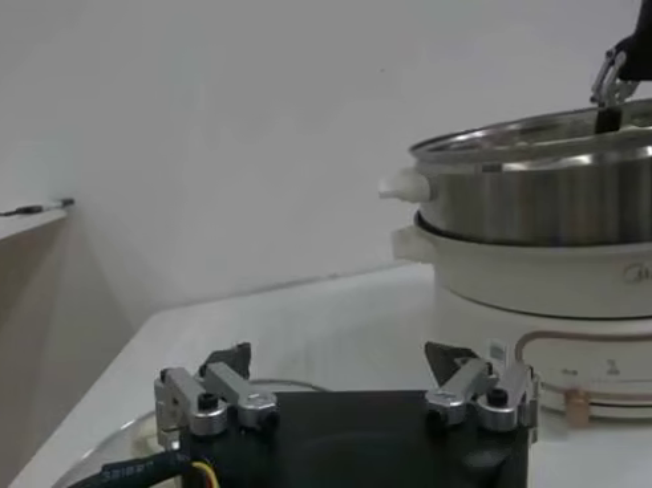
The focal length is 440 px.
Prompt: Estimate the camera's range to the tabletop @ (344,360). Give it in centimeters.
Response: 49.8

Prompt: Is the spot at pixel (322,293) at less than 200 cm from the camera?
Response: Yes

Prompt: Less than 20 cm between the lens and the spot at pixel (558,147)?
Response: No

Prompt: The spot at pixel (634,157) vs the spot at pixel (304,183), which is nearer the lens?
Response: spot at pixel (634,157)

